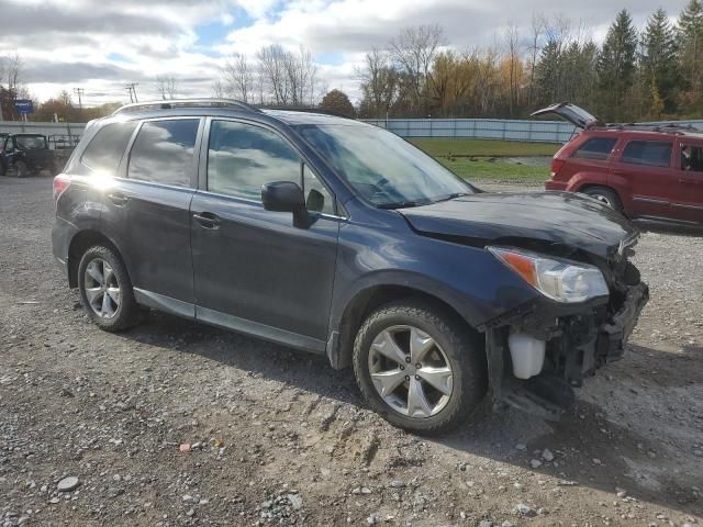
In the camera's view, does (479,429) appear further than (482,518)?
Yes

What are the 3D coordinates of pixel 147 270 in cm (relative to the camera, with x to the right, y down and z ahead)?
(-153, 5, 452)

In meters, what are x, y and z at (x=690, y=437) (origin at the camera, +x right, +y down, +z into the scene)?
(1.96, 1.00, 3.47)

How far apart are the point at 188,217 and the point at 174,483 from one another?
1.85 m

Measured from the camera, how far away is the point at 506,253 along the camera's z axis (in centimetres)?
307

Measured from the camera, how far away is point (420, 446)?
335cm

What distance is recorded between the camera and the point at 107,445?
131 inches

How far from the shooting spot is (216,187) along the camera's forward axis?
13.5ft

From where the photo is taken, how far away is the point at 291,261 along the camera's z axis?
371 centimetres

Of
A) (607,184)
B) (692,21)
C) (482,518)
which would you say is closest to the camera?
(482,518)

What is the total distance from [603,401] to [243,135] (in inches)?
116

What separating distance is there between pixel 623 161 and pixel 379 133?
7358 millimetres

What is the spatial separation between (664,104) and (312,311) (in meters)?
68.9

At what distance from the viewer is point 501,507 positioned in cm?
282

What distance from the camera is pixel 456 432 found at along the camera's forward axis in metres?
3.49

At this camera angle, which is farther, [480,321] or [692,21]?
[692,21]

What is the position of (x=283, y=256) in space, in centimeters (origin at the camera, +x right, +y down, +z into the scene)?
(-42, -4, 373)

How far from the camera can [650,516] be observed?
2.76m

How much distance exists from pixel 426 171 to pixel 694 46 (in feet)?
239

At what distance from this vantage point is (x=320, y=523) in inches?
107

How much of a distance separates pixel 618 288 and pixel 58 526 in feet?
10.4

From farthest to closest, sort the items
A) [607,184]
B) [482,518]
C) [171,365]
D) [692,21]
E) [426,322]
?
[692,21], [607,184], [171,365], [426,322], [482,518]

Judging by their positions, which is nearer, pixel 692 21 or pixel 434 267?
pixel 434 267
